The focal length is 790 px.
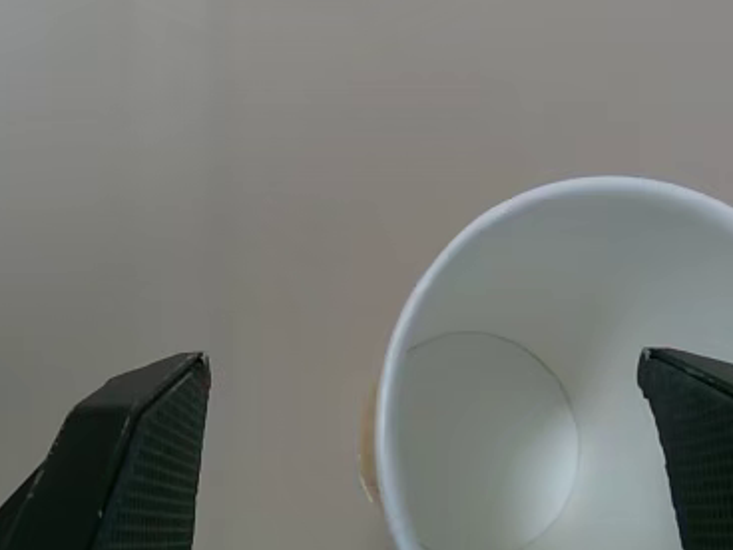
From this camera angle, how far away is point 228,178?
193 mm

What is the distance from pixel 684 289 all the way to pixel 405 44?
0.350ft

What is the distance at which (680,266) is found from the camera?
13.2 cm

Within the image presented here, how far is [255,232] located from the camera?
191 mm

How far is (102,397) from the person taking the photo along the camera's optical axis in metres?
0.080

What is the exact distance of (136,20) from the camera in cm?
19.5

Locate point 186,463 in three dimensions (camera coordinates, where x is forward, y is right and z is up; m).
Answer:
(0.089, -0.021, -0.022)

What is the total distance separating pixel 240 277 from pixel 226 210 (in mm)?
17

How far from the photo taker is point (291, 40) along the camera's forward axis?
0.203m

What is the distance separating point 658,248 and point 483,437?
73 millimetres

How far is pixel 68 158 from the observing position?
0.609 feet

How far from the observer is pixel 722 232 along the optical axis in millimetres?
126

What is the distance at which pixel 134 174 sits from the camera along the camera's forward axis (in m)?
0.188

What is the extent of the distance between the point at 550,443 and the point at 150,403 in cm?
13.1

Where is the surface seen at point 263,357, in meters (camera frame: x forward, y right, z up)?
(0.184, -0.024, -0.020)

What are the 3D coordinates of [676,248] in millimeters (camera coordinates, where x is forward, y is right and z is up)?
(130, 51, 4)

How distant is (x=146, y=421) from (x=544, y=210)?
0.079 m
